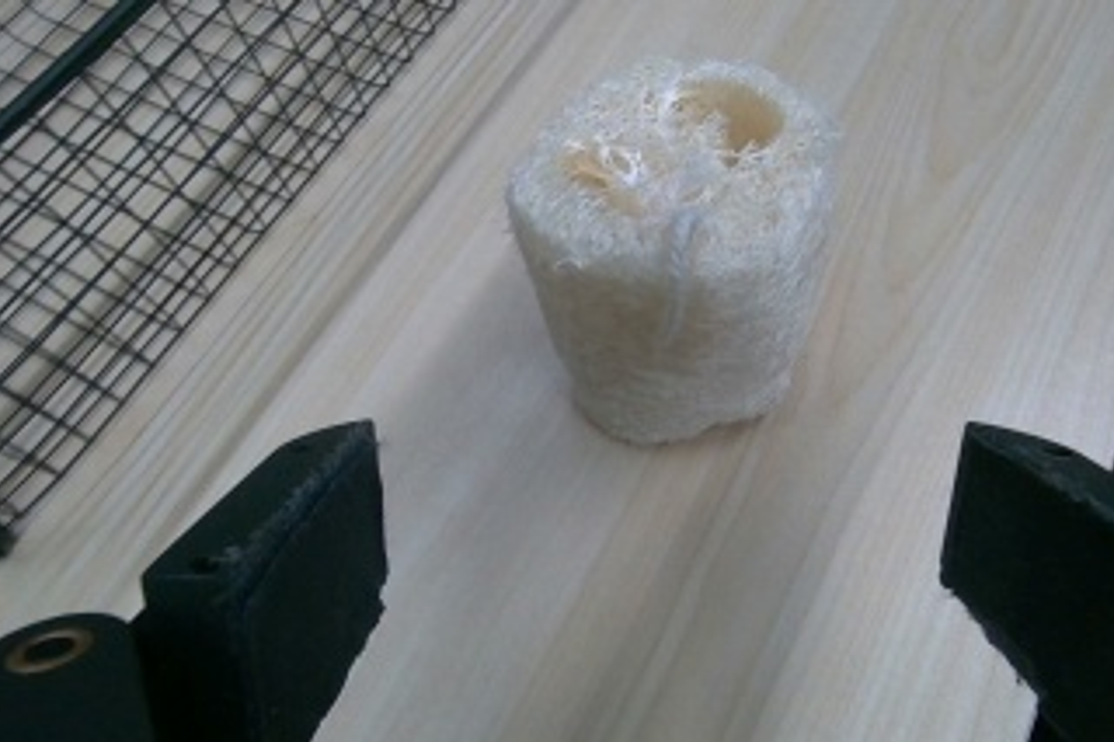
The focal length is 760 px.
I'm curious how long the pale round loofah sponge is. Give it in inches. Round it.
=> 3 in
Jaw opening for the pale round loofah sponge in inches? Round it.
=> 2 in
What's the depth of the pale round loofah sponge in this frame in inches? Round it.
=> 5 in
